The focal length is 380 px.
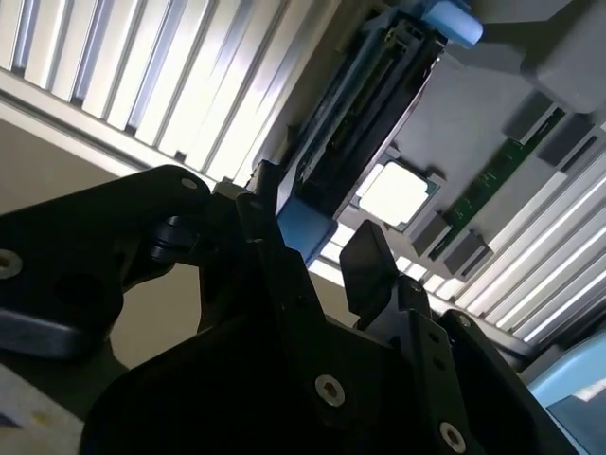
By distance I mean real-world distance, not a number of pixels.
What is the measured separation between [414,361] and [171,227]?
2.61 inches

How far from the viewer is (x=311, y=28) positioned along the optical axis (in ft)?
0.807

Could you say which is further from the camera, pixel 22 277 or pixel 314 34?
pixel 314 34

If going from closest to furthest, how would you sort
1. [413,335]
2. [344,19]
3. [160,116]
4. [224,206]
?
[413,335]
[224,206]
[344,19]
[160,116]

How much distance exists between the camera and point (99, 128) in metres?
0.287

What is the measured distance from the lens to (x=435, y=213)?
0.302 metres

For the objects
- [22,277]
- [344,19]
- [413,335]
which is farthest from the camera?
[344,19]

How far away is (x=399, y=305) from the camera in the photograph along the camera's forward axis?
0.106 m

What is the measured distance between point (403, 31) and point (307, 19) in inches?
6.08

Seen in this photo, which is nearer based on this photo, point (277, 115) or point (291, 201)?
point (291, 201)

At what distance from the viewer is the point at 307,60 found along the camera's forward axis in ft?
0.835

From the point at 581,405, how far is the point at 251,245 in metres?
0.443

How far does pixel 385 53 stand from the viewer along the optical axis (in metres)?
0.116

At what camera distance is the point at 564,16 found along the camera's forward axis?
12.5cm

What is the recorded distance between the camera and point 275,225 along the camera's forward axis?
10.9 centimetres

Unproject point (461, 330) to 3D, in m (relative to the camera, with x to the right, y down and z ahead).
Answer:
(0.046, 0.030, 0.107)

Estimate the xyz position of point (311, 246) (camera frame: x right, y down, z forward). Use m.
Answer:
(0.004, 0.008, 0.142)

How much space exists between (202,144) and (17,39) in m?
0.140

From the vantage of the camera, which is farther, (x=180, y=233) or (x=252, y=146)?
(x=252, y=146)

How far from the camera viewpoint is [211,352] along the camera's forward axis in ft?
0.233

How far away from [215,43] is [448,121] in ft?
0.559

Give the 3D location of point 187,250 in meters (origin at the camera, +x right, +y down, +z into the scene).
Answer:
(-0.031, 0.007, 0.101)

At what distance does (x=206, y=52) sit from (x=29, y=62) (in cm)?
12.9
